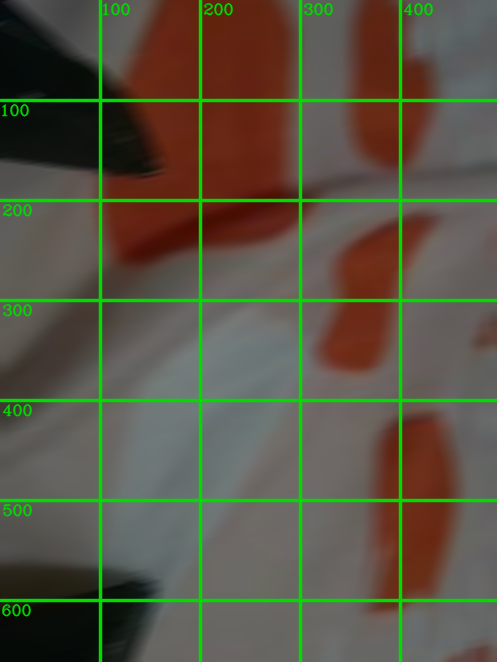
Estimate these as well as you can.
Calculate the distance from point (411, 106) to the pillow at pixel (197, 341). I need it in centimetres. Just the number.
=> 11.1
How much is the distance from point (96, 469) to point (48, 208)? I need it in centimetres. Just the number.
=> 4.2
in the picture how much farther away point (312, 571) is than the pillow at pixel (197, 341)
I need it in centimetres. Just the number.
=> 3.5
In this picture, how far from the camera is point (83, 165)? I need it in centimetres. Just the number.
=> 10.6
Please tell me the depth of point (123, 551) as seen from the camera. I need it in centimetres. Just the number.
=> 11.6
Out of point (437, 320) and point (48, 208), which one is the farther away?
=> point (437, 320)
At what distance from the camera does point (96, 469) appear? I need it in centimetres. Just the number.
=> 11.1
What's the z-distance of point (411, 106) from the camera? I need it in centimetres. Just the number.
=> 19.5
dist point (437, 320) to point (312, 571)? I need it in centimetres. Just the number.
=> 8.3
